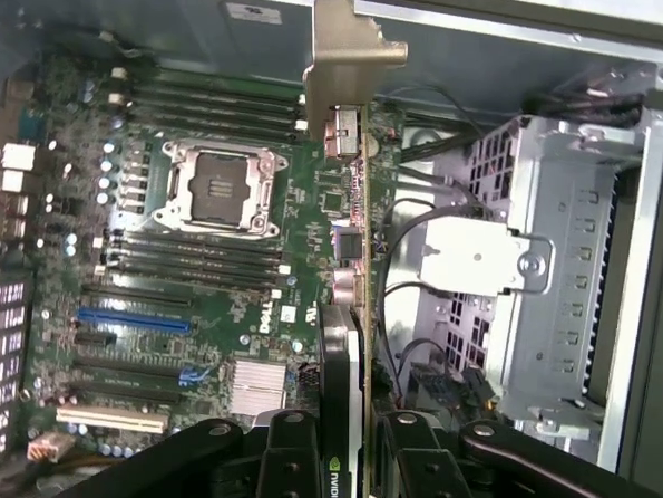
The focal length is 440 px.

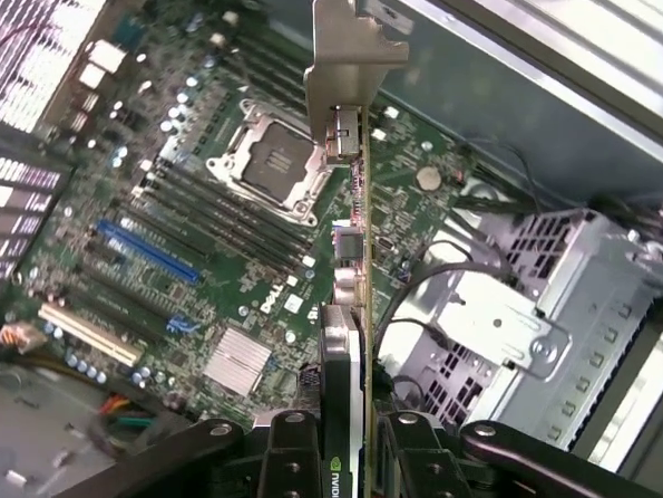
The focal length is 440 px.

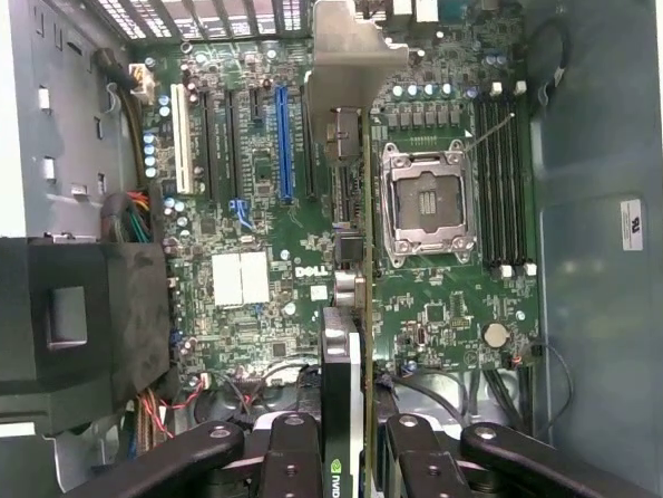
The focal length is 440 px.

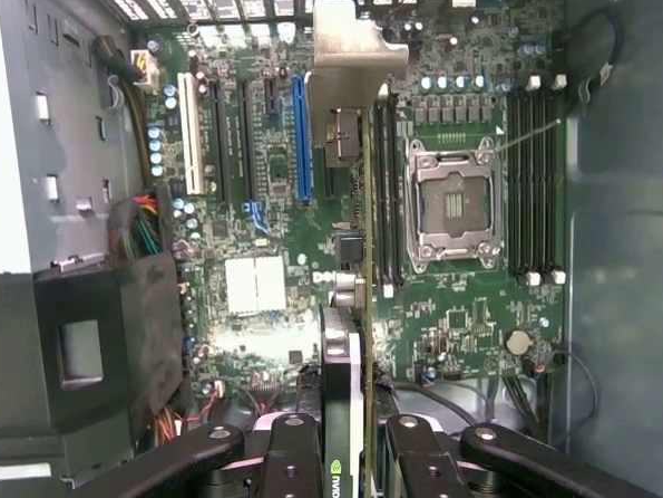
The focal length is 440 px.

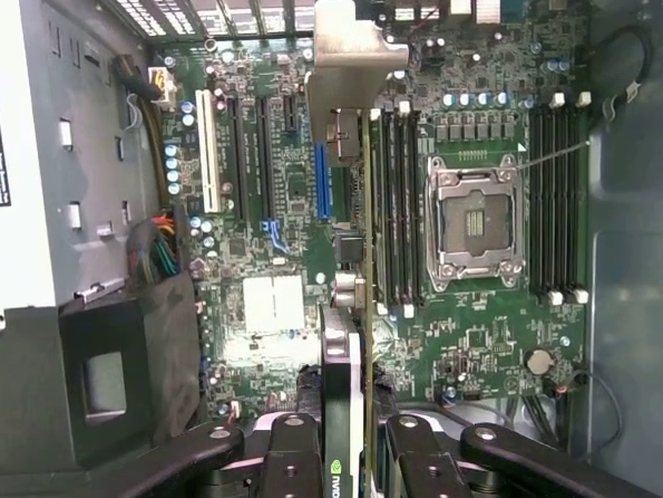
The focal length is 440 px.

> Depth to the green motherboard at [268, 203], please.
32.4 centimetres
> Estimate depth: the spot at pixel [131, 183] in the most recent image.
28.0 centimetres
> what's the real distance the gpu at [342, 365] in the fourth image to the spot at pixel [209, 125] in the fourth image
25.6 centimetres
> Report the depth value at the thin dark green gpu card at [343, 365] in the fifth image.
13.0 centimetres
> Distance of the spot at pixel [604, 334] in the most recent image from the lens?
33.7 centimetres
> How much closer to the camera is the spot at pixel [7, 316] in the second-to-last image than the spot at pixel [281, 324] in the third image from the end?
17.5 centimetres
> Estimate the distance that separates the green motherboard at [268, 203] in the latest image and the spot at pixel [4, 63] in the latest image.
17.7 centimetres
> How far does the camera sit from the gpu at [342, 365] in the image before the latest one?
12.7 centimetres
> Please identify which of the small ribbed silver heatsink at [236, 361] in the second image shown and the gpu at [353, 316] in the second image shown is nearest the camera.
the gpu
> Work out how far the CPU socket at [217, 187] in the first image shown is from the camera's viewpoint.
35.7 centimetres
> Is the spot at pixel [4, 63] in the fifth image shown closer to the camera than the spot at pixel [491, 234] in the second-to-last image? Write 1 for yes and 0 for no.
1
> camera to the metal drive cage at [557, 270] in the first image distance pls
29.2 centimetres
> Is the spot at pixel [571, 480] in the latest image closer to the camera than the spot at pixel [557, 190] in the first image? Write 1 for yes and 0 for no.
1
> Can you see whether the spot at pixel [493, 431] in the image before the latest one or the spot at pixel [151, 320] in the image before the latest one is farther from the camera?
the spot at pixel [151, 320] in the image before the latest one
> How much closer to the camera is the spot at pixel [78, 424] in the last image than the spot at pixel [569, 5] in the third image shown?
11.7 centimetres
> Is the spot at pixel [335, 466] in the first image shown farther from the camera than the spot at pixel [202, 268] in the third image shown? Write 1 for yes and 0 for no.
0
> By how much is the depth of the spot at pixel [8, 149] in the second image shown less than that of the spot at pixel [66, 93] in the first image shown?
7.3 centimetres
